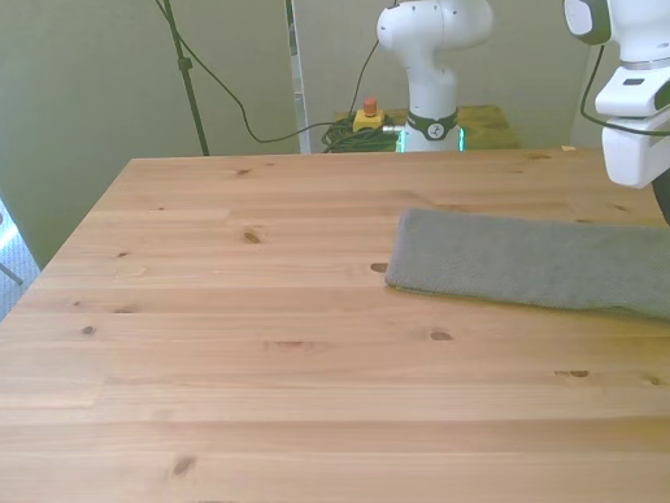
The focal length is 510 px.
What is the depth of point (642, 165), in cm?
54.7
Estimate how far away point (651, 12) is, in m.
0.512
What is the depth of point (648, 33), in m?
0.526
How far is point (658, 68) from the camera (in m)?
0.532
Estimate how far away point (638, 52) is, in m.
0.541
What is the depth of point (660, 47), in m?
0.525
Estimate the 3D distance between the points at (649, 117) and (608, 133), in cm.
4.3
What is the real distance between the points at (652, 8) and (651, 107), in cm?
9.8
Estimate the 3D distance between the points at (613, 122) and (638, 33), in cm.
9.4
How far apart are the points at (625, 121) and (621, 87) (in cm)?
3.8
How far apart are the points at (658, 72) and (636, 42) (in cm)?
3.9
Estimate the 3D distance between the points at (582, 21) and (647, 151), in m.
0.170
